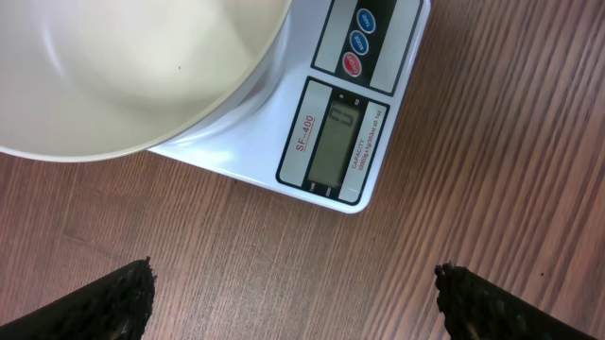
> How far into the scene is the spot at x=202, y=179, counting from the camera? In cm, please. Answer in a sentence.
The image puts the spot at x=202, y=179 at a depth of 21.1 centimeters.
> closer to camera: the spot at x=528, y=324 or the spot at x=427, y=83? Answer in a sentence.
Of the spot at x=427, y=83 and the spot at x=528, y=324, the one nearer the lens is the spot at x=528, y=324.
> how far is it the spot at x=434, y=162 to the spot at x=159, y=119
In cm, please. Answer in a sentence.
The distance of the spot at x=434, y=162 from the spot at x=159, y=119 is about 17.5 centimeters.
> Does the gap between the lens and the spot at x=434, y=162 exceed 50 centimeters?
no
> What is the depth value of the spot at x=159, y=119? In cm, please. Answer in a sentence.
The distance from the camera to the spot at x=159, y=119 is 16.6 centimeters.
> Please tell me the depth of the spot at x=307, y=142 as seen from the camera. In cm, please. Answer in a sentence.
The z-distance from the camera to the spot at x=307, y=142 is 19.0 centimeters.
> Compute the norm of the vector from the spot at x=528, y=324 to the spot at x=307, y=142. In cm, please. Answer in a sentence.
The Euclidean distance from the spot at x=528, y=324 to the spot at x=307, y=142 measures 14.3 centimeters.
